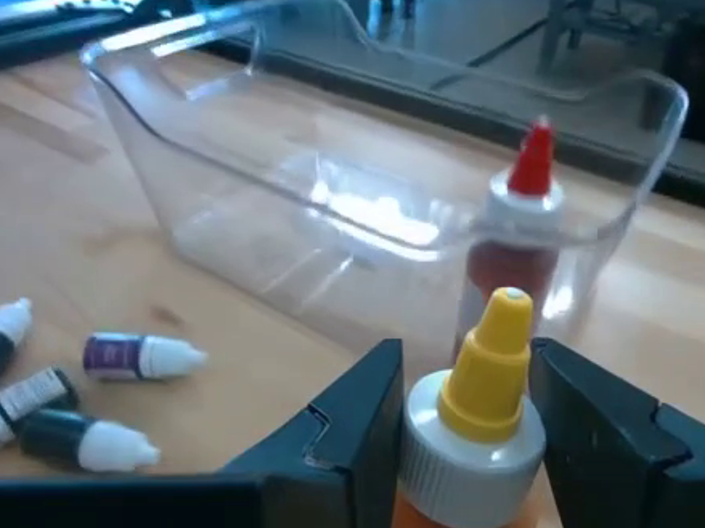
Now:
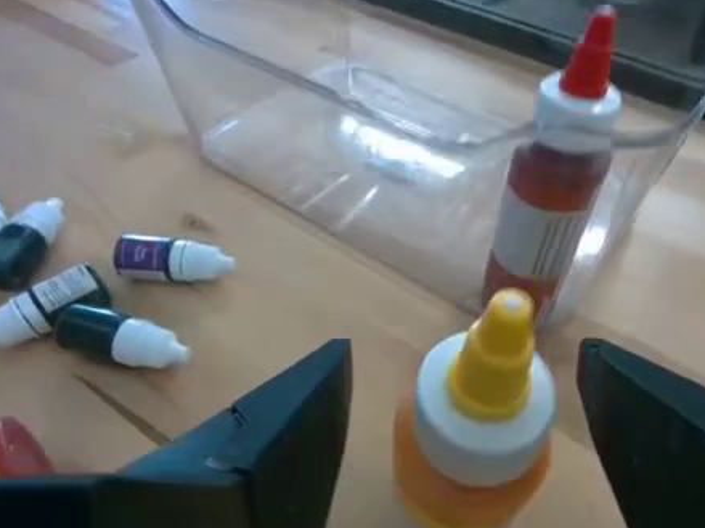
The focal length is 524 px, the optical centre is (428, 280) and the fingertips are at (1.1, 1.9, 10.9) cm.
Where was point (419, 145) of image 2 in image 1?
[382, 238]
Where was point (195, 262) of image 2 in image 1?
[164, 359]
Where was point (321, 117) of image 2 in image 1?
[288, 212]
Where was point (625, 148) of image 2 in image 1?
[569, 245]
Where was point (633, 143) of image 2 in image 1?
[576, 241]
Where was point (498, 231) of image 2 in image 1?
[460, 318]
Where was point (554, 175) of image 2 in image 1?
[508, 269]
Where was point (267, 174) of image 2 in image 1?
[236, 263]
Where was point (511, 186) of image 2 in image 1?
[470, 279]
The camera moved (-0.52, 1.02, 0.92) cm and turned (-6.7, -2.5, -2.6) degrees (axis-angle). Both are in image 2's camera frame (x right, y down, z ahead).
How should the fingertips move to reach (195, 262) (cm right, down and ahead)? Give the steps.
Match in image 1: (164, 359)
Lens distortion: small
Without the rotation = (164, 359) rotated by (6.7, 2.5, 2.6) degrees = (193, 285)
Parallax in y = 285 − 262 = 23 px
Pixels from centre = 285 − 280 = 5 px
Depth = (focal length × move down − pixels from centre × move ahead) / parallax = (524 × 1.02 − 5 × 0.92) / 23 = (534.48 − 4.6) / 23 = 529.88 / 23 = 23.0 cm
Right of the camera = (x − centre x) × depth / focal length = (195 − 428) × 23.0 / 524 = -10.2 cm
Down from the camera = (y − centre y) × depth / focal length = (262 − 280) × 23.0 / 524 = -0.8 cm
Offset = (right, down, depth) − fingertips = (-10.2, -0.8, 23.0) − (1.1, 1.9, 10.9) = (-11.3, -2.7, 12.1) cm
Between the fingers? no
